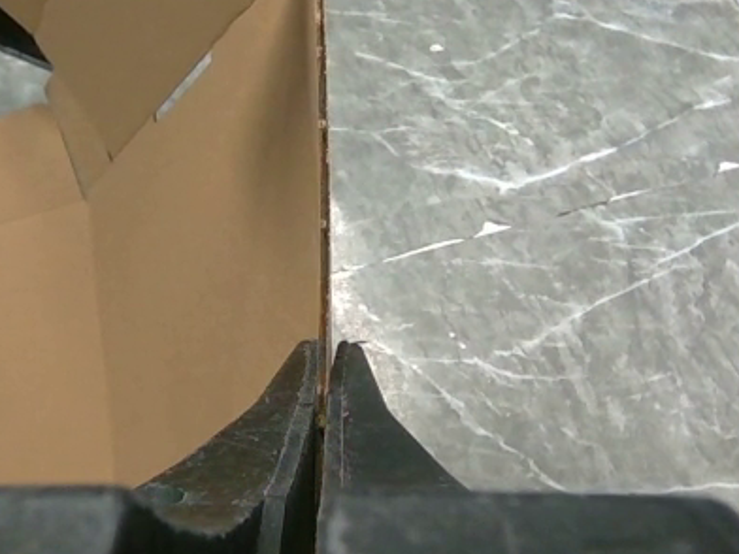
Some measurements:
Prompt: Looking at this photo, what's the depth of pixel [319, 368] in mm? Format: JSON
Response: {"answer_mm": 125}

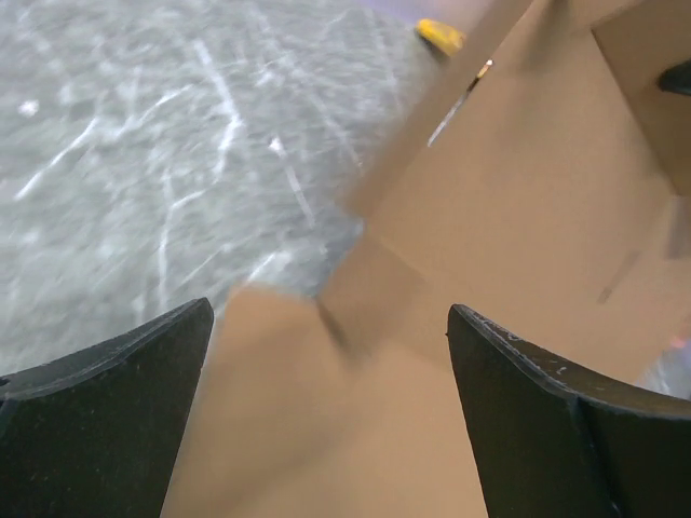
Prompt: Looking at this photo, what's the depth of pixel [44, 76] in mm? Format: JSON
Response: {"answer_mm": 279}

